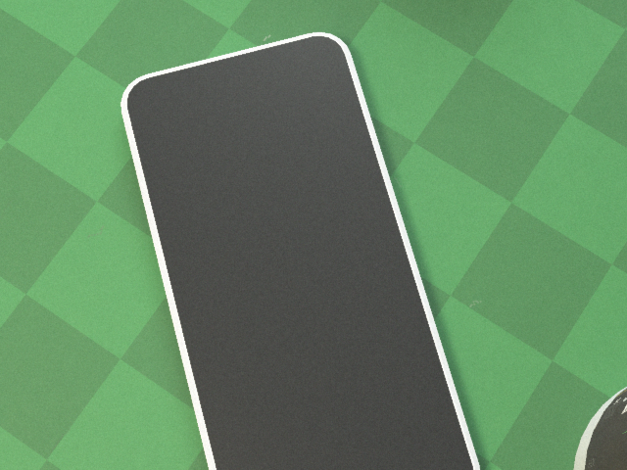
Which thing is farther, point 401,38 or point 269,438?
point 401,38

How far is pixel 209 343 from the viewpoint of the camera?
0.324 meters

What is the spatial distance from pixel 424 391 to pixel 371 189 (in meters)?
0.061

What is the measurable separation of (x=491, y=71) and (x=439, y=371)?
98mm

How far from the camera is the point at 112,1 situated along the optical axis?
14.34 inches

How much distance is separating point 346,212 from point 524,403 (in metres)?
0.075

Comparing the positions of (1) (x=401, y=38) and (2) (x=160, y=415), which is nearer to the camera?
(2) (x=160, y=415)

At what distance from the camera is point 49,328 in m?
0.334

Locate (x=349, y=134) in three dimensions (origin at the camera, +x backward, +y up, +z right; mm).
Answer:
(-342, 30, 11)

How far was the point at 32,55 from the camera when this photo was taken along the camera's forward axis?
0.359m

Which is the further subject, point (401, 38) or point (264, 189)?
point (401, 38)

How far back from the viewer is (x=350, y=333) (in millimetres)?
324

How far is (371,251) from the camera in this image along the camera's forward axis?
33.1 centimetres

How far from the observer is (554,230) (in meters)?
0.341

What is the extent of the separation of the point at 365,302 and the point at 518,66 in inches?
3.63

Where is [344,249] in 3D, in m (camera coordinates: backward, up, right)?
(-0.331, -0.004, 0.009)

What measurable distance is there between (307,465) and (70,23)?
15.8 centimetres

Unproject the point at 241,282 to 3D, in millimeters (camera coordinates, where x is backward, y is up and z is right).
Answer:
(-329, -14, -21)

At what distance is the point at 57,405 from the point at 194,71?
108 mm

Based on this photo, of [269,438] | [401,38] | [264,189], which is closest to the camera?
[269,438]

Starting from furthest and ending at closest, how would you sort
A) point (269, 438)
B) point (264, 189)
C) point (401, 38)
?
point (401, 38) → point (264, 189) → point (269, 438)

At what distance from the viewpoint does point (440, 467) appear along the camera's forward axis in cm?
31.3

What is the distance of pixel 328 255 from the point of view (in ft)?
1.086
